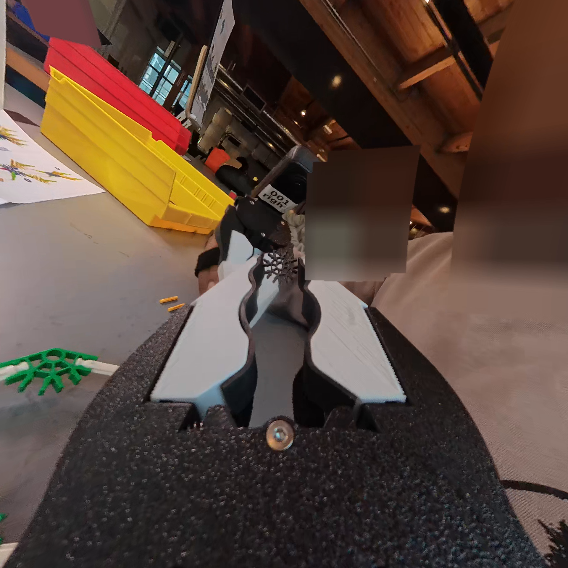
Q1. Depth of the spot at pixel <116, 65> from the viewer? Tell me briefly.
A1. The spot at pixel <116, 65> lies at roughly 4220 mm from the camera.

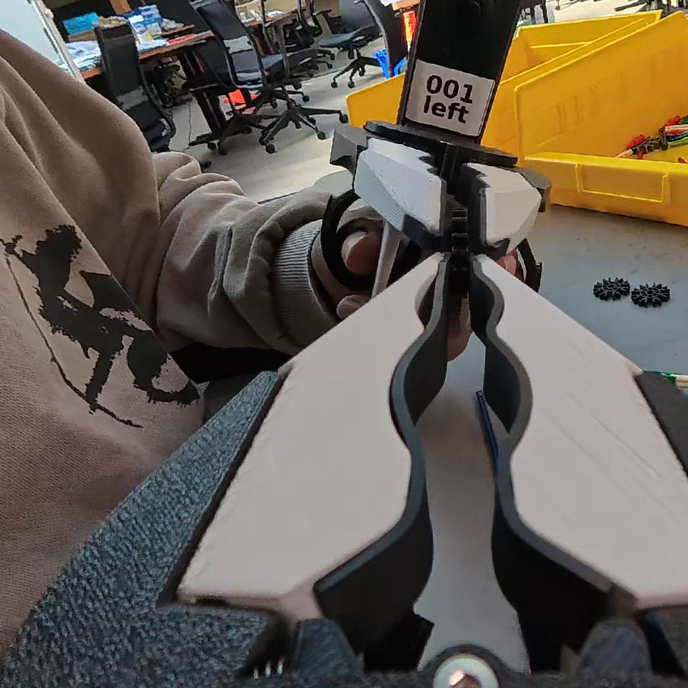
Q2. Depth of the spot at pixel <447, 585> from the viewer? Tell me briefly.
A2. The spot at pixel <447, 585> lies at roughly 227 mm from the camera.

